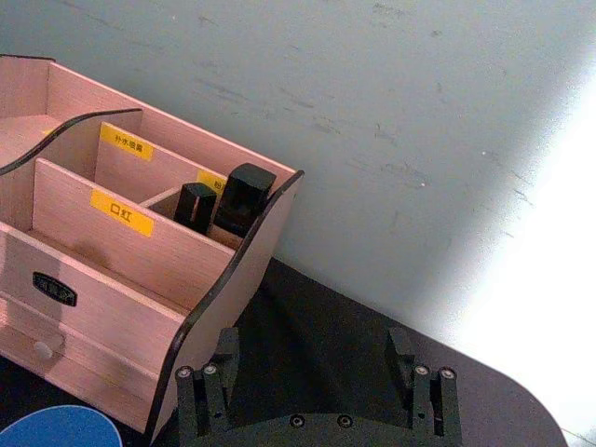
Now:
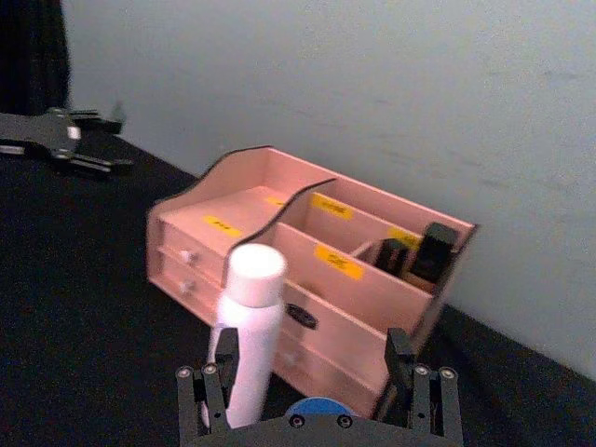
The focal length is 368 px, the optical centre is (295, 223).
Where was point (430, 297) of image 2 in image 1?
[234, 254]
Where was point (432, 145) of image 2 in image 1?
[262, 80]
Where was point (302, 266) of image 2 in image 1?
[75, 219]
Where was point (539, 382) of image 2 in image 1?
[358, 334]
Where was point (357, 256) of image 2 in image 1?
[149, 205]
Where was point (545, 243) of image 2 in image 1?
[370, 194]
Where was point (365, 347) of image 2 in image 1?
[140, 324]
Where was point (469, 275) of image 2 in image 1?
[300, 229]
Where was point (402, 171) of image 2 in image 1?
[230, 110]
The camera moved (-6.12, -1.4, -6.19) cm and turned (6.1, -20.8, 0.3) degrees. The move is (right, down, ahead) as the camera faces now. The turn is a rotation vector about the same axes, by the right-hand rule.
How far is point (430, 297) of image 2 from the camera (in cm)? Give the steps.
In image 1: (234, 254)
Lens distortion: small
Without the rotation = (234, 254) rotated by (-6.1, 20.8, -0.3) degrees = (370, 295)
Parallax in x = 370 − 430 = -60 px
Pixels from centre = 370 − 295 = 75 px
Depth = (focal length × move right − pixels from centre × move ahead) ÷ parallax = (368 × (-6.12) − 75 × (-6.19)) ÷ (-60) = (-2252.16 − (-464.25)) ÷ (-60) = -1787.91 ÷ (-60) = 29.8 cm
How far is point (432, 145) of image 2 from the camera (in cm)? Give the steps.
In image 1: (262, 80)
Lens distortion: small
Without the rotation = (262, 80) rotated by (-6.1, 20.8, -0.3) degrees = (396, 120)
Parallax in x = 396 − 432 = -36 px
Pixels from centre = 396 − 295 = 101 px
Depth = (focal length × move right − pixels from centre × move ahead) ÷ parallax = (368 × (-6.12) − 101 × (-6.19)) ÷ (-36) = (-2252.16 − (-625.19)) ÷ (-36) = -1626.97 ÷ (-36) = 45.2 cm
